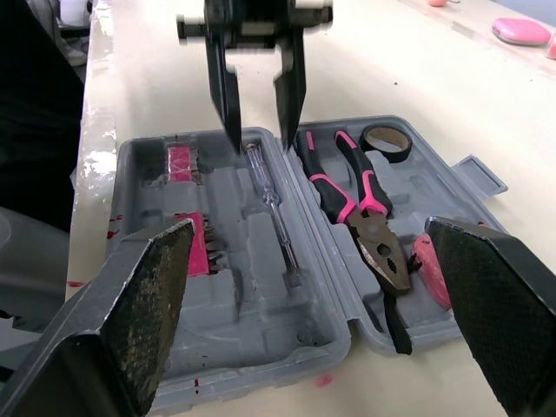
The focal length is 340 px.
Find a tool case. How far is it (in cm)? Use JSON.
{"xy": [257, 327], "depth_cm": 17.9}
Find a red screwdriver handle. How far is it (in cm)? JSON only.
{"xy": [373, 199], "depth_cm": 23.9}
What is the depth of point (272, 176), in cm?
26.5
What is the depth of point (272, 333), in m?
0.177
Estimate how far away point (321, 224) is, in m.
0.225
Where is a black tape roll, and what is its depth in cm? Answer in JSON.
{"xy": [385, 134], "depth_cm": 30.4}
